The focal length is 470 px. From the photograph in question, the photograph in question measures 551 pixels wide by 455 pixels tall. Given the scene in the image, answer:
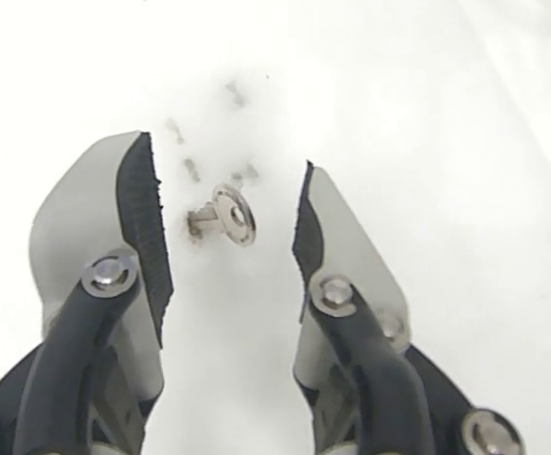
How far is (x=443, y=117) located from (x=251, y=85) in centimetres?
6.3

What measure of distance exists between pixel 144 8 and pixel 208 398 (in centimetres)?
13.3

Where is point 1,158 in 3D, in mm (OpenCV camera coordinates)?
(-96, -24, 154)

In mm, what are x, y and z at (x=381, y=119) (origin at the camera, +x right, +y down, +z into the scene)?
(34, -35, 150)

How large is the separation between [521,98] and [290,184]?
0.08m

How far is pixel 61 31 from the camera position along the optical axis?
0.15 m

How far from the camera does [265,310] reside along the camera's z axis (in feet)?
0.51

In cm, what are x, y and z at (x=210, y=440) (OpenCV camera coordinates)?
(-2.2, 7.2, 16.1)

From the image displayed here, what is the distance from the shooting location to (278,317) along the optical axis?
0.16 m

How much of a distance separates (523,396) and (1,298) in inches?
7.05

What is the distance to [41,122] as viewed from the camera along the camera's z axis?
0.15m

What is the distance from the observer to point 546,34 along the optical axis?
148 mm

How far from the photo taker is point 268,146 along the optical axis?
15.1cm

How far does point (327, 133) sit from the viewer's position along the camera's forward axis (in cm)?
15.1

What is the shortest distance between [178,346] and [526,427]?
11.7 centimetres

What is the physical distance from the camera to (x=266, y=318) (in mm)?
156

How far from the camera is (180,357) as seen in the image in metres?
0.16

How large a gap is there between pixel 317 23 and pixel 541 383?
13.8 cm
